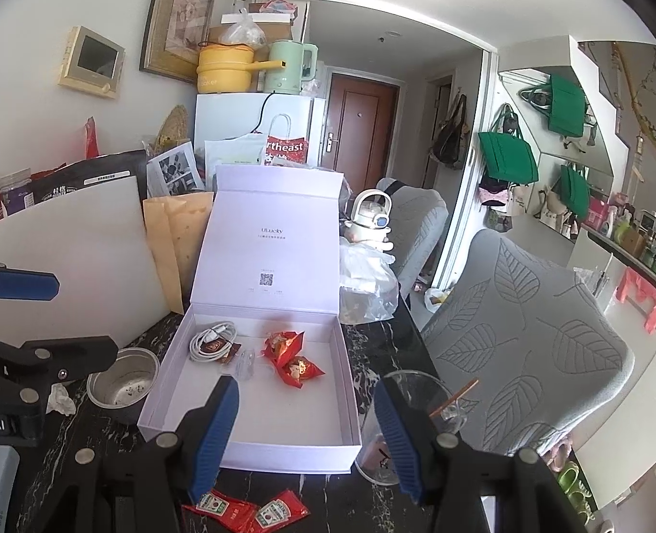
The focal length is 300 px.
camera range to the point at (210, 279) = 16.8 inches
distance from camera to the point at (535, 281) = 18.4 inches
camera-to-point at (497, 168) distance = 62.9 inches
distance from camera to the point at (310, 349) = 17.3 inches
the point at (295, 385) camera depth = 13.6 inches
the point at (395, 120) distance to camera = 144.7 inches
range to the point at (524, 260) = 20.0 inches
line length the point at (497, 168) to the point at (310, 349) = 70.5 inches
